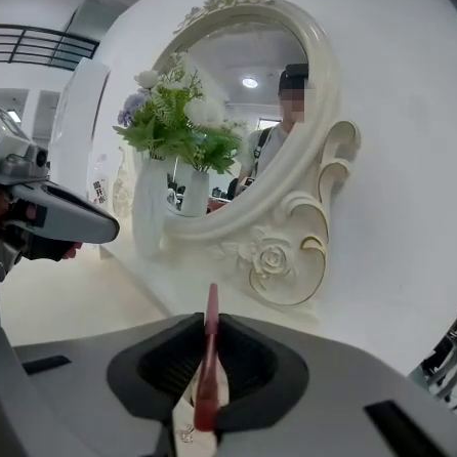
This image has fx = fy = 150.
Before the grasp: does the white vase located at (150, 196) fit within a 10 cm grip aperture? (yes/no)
Yes.
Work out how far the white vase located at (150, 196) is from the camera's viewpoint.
Depth: 27.6 cm.
